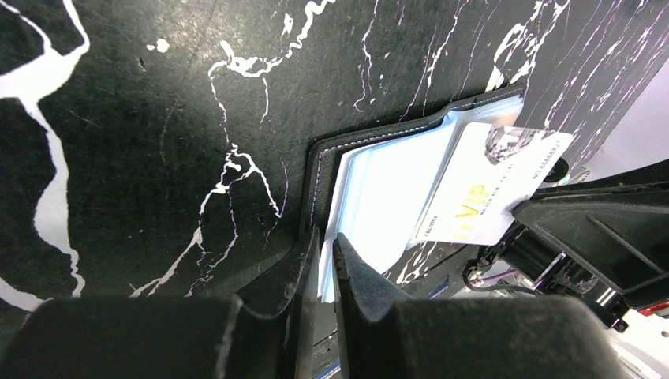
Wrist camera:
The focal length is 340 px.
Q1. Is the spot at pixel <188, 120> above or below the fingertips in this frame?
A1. above

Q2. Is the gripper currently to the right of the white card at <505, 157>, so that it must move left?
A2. no

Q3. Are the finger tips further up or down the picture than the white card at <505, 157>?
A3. down

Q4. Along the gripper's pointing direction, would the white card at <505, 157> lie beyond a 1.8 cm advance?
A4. yes

